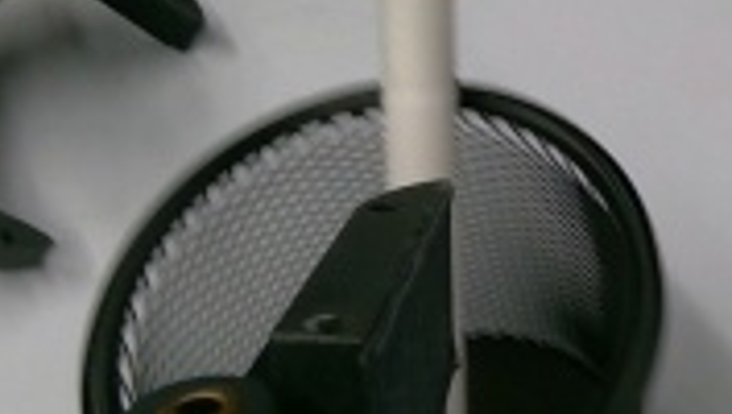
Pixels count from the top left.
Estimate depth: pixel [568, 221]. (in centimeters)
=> 17.2 cm from the camera.
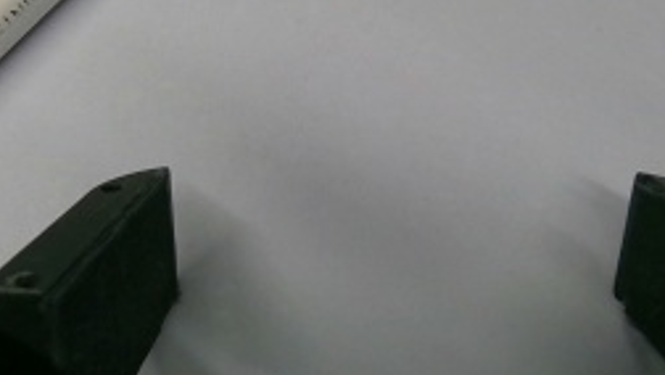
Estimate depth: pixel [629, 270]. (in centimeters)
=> 8.8 cm from the camera.
